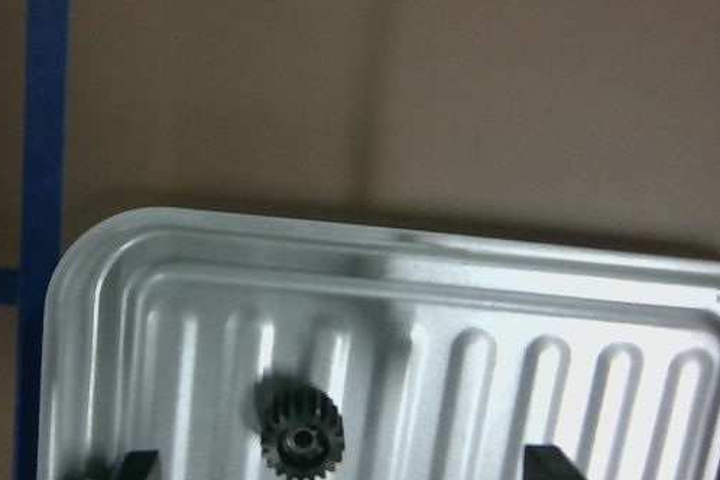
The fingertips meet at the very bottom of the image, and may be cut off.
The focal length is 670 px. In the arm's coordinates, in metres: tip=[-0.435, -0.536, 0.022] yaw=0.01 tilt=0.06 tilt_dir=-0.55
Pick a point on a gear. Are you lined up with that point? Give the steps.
Gear: at (301, 422)
Spot straight below the gripper: (333, 450)
Gap right in the image ~ -0.008 m
Gap up in the image ~ 0.007 m
Image right, in the arm's axes = (cos(yaw), sin(yaw)) = (cos(0.01), sin(0.01)) = (1.000, 0.010)
Image up, in the arm's axes = (-sin(yaw), cos(yaw)) = (-0.010, 1.000)
Move = gap right * image right + gap up * image up = -0.008 * (1.000, 0.010) + 0.007 * (-0.010, 1.000) = (-0.008, 0.007) m
New position = tip + move = (-0.435, -0.536) + (-0.008, 0.007) = (-0.443, -0.529) m
Length of the move = sqrt((-0.008)**2 + 0.007**2) = 0.011 m
Lined up (within 0.02 m)? 0.011 < 0.02, so yes
